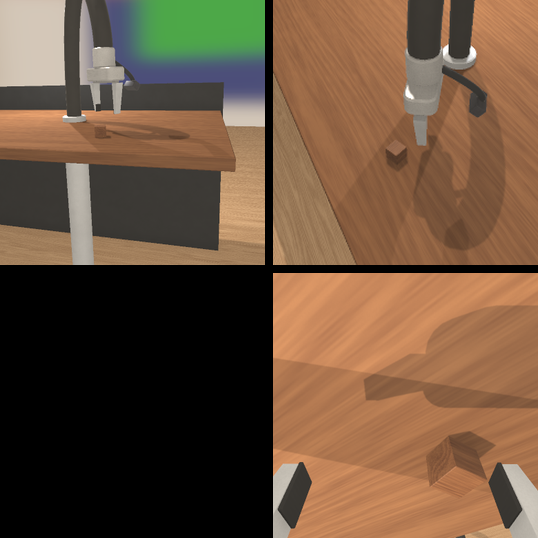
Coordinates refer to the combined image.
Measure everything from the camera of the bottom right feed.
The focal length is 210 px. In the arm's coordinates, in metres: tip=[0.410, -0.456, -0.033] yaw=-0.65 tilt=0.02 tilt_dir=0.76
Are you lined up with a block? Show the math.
Block: at (454, 467)
Spot straight below the gripper: (400, 402)
Offset right in the image ≈ 0.039 m
Offset up in the image ≈ -0.035 m
Image right, in the arm's axes = (cos(yaw), sin(yaw)) = (cos(-0.65), sin(-0.65)) = (0.796, -0.605)
Image up, in the arm's axes = (-sin(yaw), cos(yaw)) = (0.605, 0.796)
Move = offset right · image right + offset up · image up = 0.039 · (0.796, -0.605) + (-0.035) · (0.605, 0.796) = (0.010, -0.051) m
Target = tip + move = (0.410, -0.456) + (0.010, -0.051) = (0.420, -0.507) m
Distance to move = √(0.010² + (-0.051)²) = 0.052 m
Lined up (within 0.02 m)? 0.052 ≥ 0.02, so no
